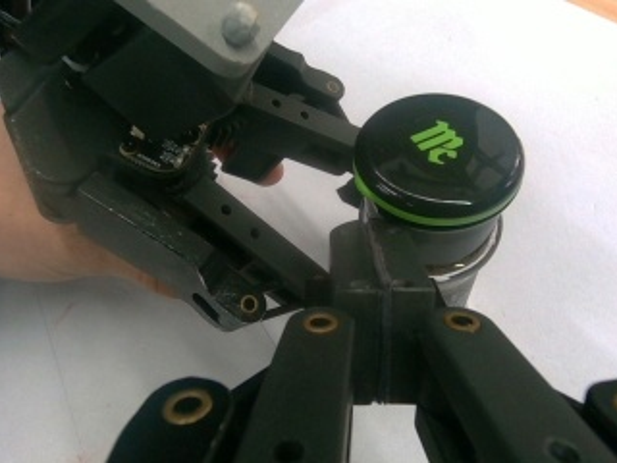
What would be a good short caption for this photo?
Two grippers at a black-lidded container
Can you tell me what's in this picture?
Two dark robotic grippers meet around a small container with a glossy black and green lid, above a white surface, with part of someone's hand visible at the left.
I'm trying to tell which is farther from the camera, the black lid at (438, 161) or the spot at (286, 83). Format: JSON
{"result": "spot at (286, 83)"}
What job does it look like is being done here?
Gripping or handing over a container
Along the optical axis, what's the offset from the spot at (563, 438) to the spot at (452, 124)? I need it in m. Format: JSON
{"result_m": 0.048}
